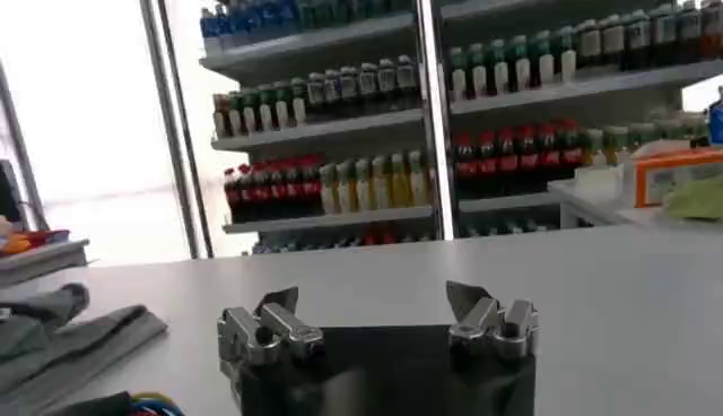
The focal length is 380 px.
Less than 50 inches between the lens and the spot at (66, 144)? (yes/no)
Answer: No.
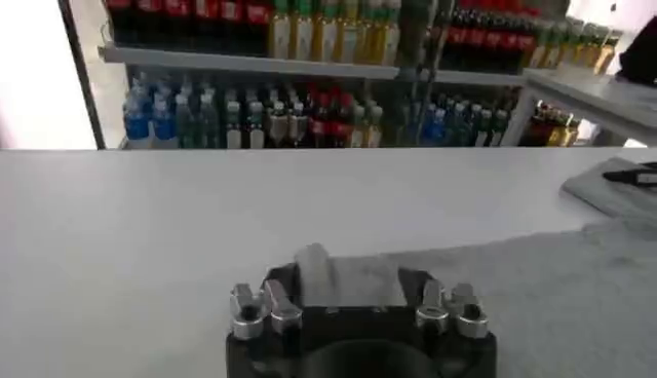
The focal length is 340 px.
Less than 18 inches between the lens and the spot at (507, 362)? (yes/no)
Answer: Yes.
